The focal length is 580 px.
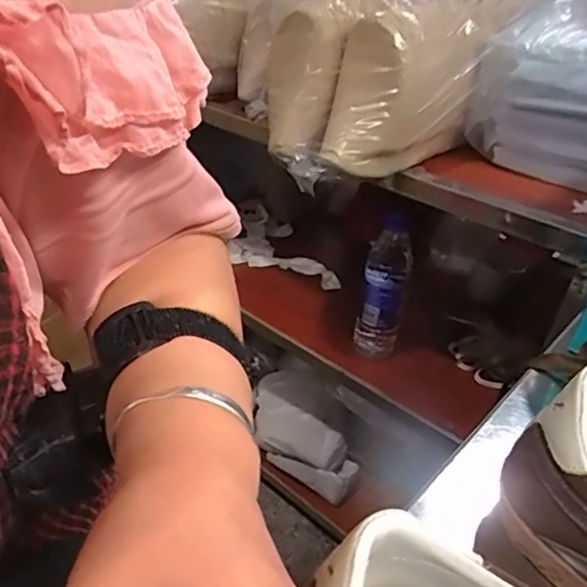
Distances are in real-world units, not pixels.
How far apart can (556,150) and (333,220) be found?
683mm

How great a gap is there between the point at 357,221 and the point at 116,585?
1146mm

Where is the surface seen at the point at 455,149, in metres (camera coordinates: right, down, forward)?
(0.210, -0.186, 0.776)

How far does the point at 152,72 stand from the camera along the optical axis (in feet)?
0.688

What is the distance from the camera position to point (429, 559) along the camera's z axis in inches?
7.90

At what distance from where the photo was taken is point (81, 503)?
0.317 meters

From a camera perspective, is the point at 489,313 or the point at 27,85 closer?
the point at 27,85

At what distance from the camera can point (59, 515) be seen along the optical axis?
0.997ft

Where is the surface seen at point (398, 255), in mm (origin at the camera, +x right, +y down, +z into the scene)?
(144, -51, 814)

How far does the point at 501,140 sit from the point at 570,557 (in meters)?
0.560

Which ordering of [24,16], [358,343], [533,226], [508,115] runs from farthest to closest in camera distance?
[358,343] → [508,115] → [533,226] → [24,16]

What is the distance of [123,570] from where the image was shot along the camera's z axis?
0.443 feet

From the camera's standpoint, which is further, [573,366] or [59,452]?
[573,366]

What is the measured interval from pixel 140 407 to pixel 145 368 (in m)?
0.033

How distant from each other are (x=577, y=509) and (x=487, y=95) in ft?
1.884

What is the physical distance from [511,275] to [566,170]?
36.1 cm

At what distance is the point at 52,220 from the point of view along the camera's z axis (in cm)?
22.4

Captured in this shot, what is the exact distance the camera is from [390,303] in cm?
85.2

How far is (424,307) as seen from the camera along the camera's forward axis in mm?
1035

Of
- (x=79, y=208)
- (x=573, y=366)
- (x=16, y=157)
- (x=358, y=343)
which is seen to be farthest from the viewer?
(x=358, y=343)

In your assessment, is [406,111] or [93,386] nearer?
[93,386]

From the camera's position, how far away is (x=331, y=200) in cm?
130.3

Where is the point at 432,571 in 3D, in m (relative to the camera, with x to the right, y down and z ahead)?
(0.051, 0.102, 0.211)
